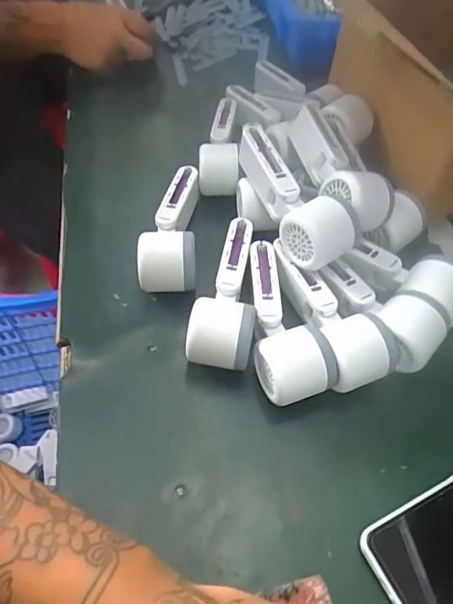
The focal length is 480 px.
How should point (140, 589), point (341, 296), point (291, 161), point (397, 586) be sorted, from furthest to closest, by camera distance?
point (291, 161) > point (341, 296) > point (397, 586) > point (140, 589)

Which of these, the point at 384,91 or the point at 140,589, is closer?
the point at 140,589

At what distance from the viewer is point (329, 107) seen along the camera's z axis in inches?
22.62

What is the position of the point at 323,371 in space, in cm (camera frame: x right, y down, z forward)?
(7.9, 5.7, 39.2)

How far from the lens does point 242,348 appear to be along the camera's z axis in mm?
404

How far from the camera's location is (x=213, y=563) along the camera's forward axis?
0.34m

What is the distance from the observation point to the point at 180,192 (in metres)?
0.52

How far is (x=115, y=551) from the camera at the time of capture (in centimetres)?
26.9

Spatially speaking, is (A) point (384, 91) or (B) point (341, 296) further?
(A) point (384, 91)

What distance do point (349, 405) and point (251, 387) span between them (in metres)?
0.09

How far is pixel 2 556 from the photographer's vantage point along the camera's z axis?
25.8 centimetres

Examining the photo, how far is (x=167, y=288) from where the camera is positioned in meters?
0.47

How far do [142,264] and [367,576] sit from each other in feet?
1.02

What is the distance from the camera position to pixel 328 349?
0.39 m

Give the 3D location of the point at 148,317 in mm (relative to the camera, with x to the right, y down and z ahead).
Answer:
(-76, 15, 468)

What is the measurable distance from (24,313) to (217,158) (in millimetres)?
529

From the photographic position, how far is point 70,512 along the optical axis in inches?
11.23

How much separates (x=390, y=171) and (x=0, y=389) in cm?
96.5

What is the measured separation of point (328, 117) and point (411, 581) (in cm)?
46.3

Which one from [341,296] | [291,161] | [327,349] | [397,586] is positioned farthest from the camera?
[291,161]

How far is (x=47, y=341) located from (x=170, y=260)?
653 mm

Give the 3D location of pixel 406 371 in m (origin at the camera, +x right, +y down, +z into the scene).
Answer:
(0.158, 0.061, 0.425)

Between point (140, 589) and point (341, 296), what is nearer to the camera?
point (140, 589)
